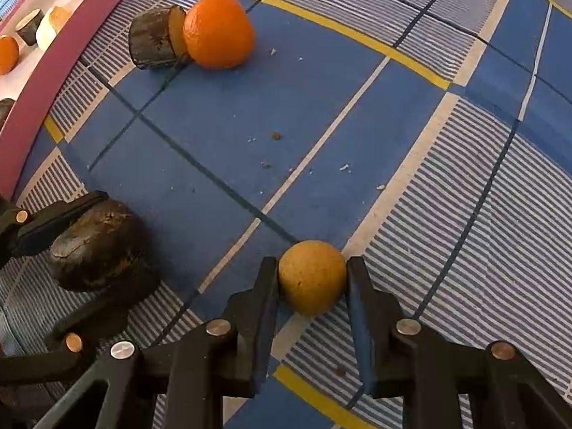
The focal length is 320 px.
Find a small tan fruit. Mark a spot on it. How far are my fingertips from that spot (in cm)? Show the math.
Where the fingertips would meet: pixel (314, 269), depth ≈ 12.9 cm
Small tan fruit: pixel (312, 276), depth ≈ 10.7 cm
Ahead = object depth - fingertip depth = 10.7 - 12.9 = -2.2 cm
Right of the fingertips ≈ -0.1 cm
Down from the fingertips ≈ -0.4 cm
Total distance = sqrt(ahead^2 + right^2 + down^2) = sqrt((-2.2)^2 + (-0.1)^2 + (-0.4)^2) = 2.2 cm
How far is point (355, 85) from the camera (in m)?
0.156
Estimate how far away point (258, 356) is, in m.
0.071
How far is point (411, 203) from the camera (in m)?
0.132
